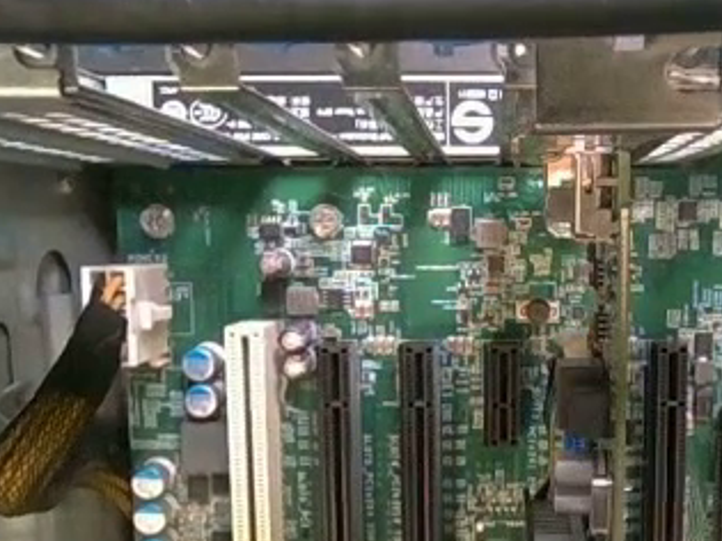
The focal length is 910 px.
distance camera to the motherboard near [454, 264]	0.225 m
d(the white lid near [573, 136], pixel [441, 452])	Not visible
range offset pixel [402, 514] behind pixel [684, 92]	0.109 m
dist pixel [383, 507] to pixel [509, 516]	0.032 m
